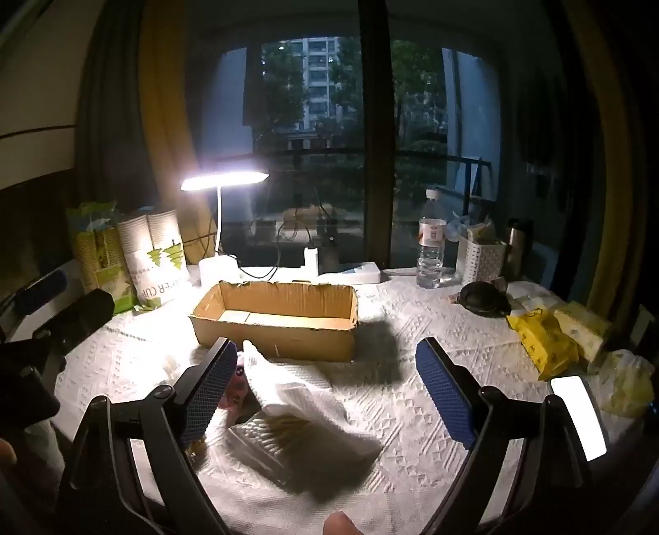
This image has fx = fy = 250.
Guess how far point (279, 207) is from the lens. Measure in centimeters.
69.5cm
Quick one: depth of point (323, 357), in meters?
0.357m
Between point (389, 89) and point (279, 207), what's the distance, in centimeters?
44.9cm
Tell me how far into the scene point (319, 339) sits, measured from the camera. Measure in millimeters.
337mm
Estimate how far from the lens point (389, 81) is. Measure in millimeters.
512mm
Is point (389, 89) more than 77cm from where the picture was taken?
No
